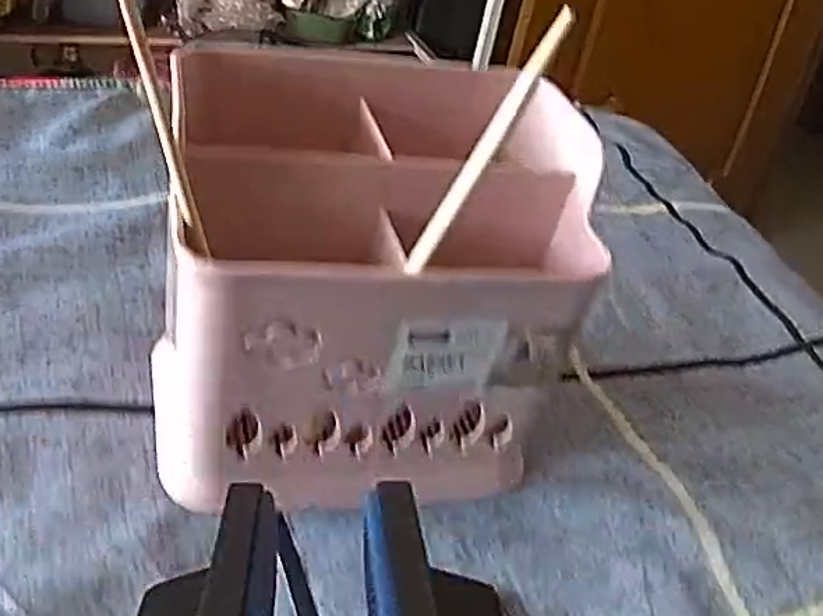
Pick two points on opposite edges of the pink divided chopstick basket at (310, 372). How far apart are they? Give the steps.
True size ≈ 14.2 cm
Edge pixels: (169, 276), (596, 294)
Apparent size = √((596 − 169)² + (294 − 276)²) = 427 px
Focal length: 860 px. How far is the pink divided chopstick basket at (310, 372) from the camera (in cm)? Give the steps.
Distance = focal length × true size / apparent size = 860 × 14.2 / 427 = 28.6 cm
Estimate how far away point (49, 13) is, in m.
1.471
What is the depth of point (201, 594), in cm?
9.6
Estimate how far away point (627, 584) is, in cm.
30.6
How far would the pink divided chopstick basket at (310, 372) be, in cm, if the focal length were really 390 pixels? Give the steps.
Distance = focal length × true size / apparent size = 390 × 14.2 / 427 = 13.0 cm
